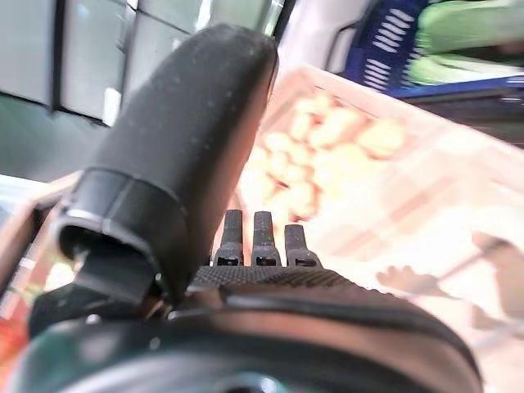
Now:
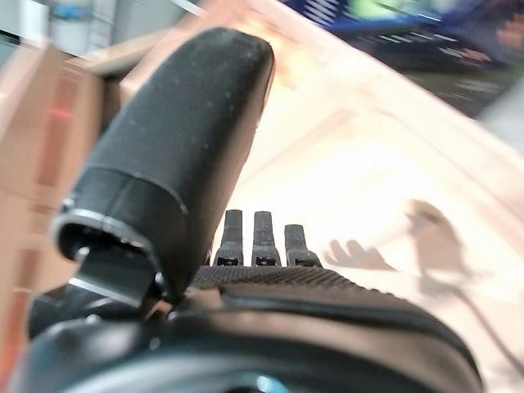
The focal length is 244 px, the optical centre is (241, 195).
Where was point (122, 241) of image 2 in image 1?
on the gripper
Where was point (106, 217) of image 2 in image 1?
on the gripper
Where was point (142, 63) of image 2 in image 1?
hidden
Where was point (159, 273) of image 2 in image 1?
on the gripper
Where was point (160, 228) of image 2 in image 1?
on the gripper
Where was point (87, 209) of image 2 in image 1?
on the gripper
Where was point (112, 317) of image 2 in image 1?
on the gripper
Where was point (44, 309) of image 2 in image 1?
on the gripper
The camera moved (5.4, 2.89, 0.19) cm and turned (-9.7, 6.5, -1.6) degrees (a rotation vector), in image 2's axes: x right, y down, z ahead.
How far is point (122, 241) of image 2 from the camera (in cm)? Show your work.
Match in image 1: it moves with the camera, so can't triangulate
Depth ≈ 5.1 cm
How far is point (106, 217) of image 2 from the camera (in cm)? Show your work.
Match in image 1: it moves with the camera, so can't triangulate
Depth ≈ 4.8 cm
